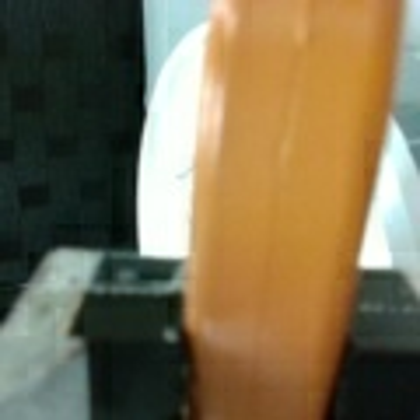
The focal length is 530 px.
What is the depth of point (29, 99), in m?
0.63
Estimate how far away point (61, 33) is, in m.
0.61
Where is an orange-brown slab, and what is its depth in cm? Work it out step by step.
Pixel: (288, 218)
Opposite edges: (195, 199), (362, 216)
Apparent size = sqrt((362 - 195)^2 + (216 - 199)^2) = 168 px
Real size: about 1.5 cm
Depth = focal length * real size / apparent size = 530 * 1.5 / 168 = 4.7 cm
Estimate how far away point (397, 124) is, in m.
0.18
